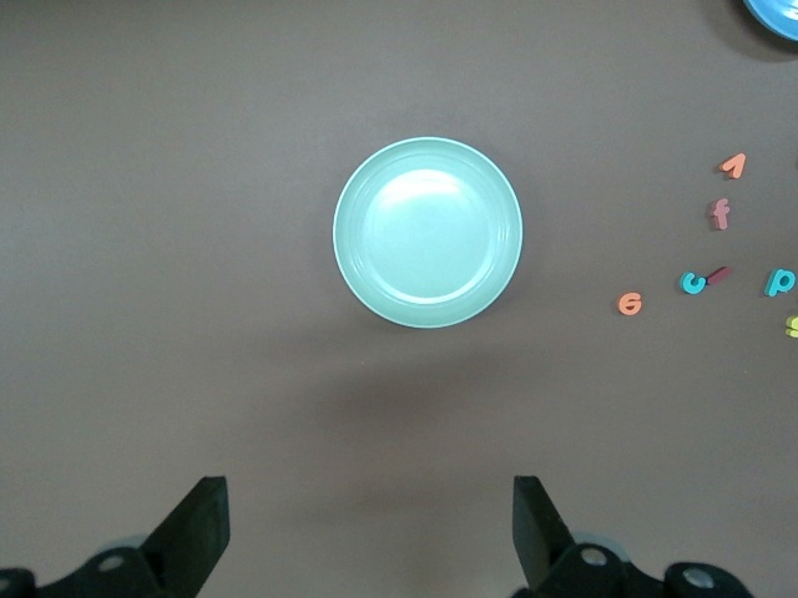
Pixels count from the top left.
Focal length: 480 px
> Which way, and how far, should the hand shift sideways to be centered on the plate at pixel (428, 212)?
Right 1.4 inches.
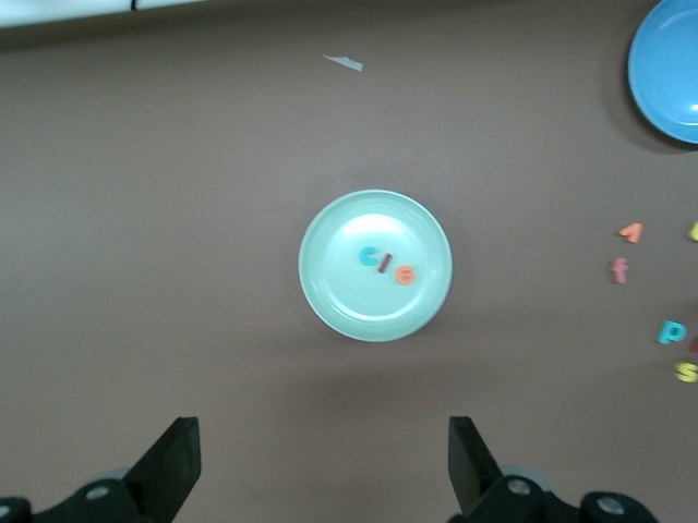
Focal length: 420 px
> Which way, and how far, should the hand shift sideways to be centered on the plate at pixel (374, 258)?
Right 1.5 inches.
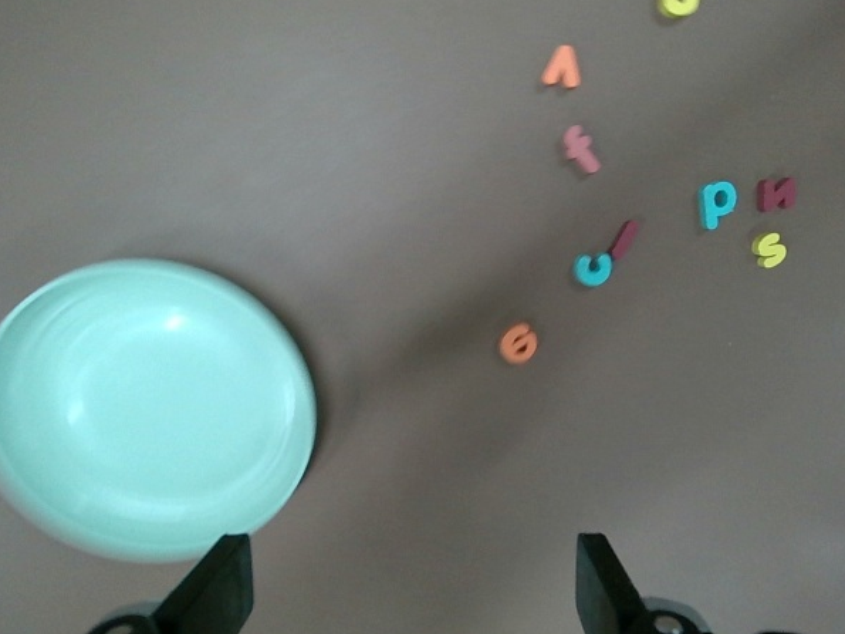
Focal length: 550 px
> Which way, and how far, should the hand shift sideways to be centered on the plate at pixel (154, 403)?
Left 7.3 inches.
